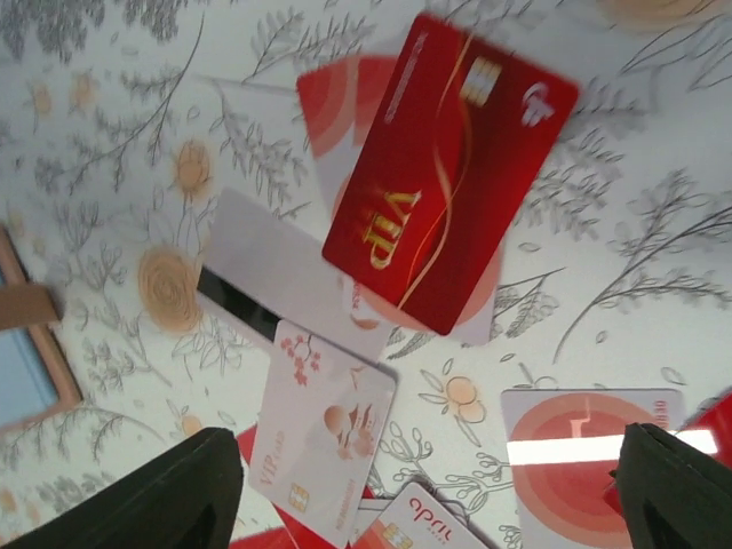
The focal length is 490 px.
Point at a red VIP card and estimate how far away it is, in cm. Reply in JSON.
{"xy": [474, 111], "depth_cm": 14.3}
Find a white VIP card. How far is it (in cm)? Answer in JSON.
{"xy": [329, 395], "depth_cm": 18.7}
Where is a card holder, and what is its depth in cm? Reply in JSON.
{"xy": [6, 382], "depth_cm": 26.2}
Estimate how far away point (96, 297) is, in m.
0.23
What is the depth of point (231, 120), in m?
0.18
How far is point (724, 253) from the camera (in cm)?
12.7
